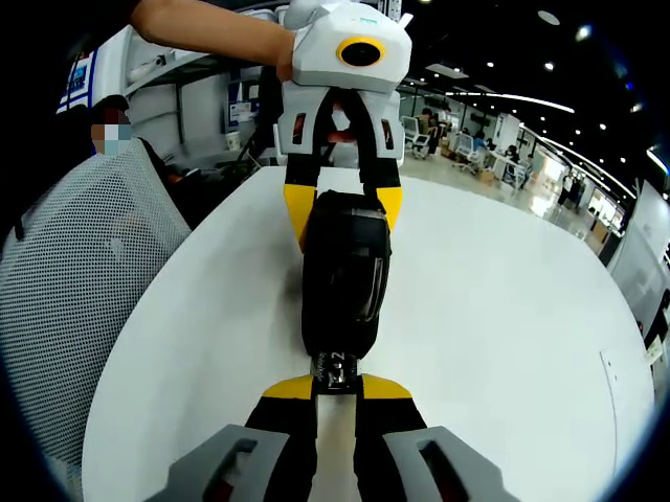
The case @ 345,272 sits 10.8 cm from the camera.
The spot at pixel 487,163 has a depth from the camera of 323.7 cm.
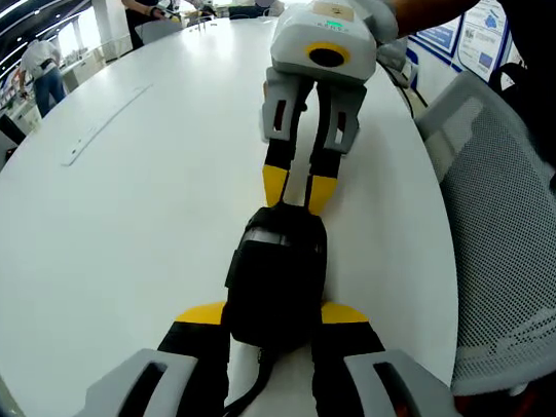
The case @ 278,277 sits 9.1 cm from the camera.
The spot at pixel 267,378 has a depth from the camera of 12.3 cm.
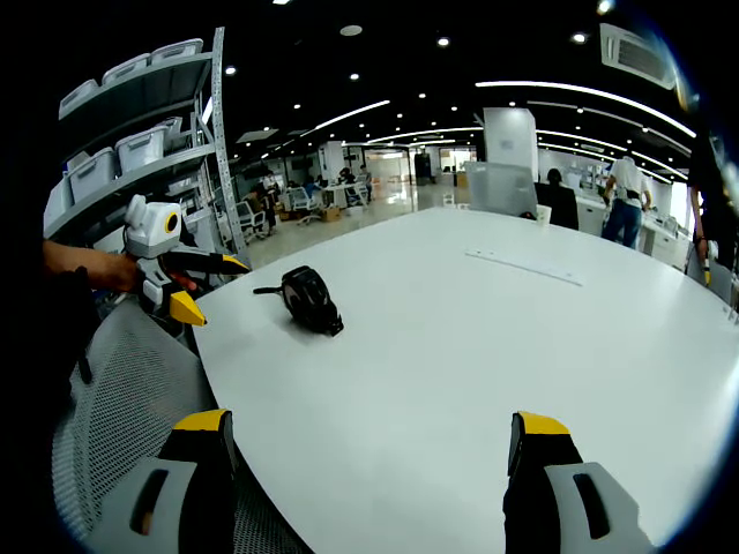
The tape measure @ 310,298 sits 32.3 cm from the camera.
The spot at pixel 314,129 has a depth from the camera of 435.9 cm.
